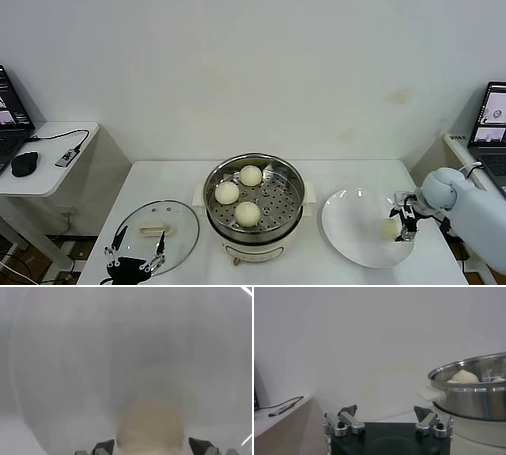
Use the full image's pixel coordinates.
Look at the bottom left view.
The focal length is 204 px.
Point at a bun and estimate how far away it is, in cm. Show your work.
Location: (149, 425)
Edges: (117, 431), (184, 431)
Apparent size = 184 - 117 = 67 px
Actual size ~ 8.4 cm
Depth = focal length * actual size / apparent size = 204 * 8.4 / 67 = 25.6 cm
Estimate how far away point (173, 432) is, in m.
0.251
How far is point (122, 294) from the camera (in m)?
0.228
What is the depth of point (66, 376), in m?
0.223
